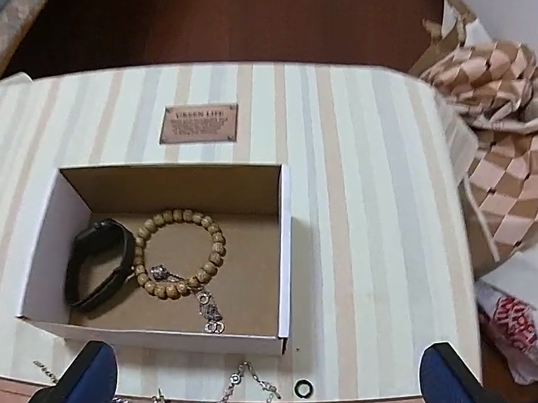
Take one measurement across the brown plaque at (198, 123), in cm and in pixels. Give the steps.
Real span ≈ 7.4 cm
Opposite edges: (162, 125), (237, 122)
Span in the image = √((237 − 162)² + (125 − 122)²) = 75 px
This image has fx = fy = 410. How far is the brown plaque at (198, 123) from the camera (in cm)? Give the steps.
Distance = focal length × real span / span in the image = 410 × 7.4 / 75 = 40.5 cm
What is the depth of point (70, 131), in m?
0.392
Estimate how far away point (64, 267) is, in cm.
29.8
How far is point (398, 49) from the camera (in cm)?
107.8
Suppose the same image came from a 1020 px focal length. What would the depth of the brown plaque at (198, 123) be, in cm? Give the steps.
Distance = focal length × real span / span in the image = 1020 × 7.4 / 75 = 100.6 cm
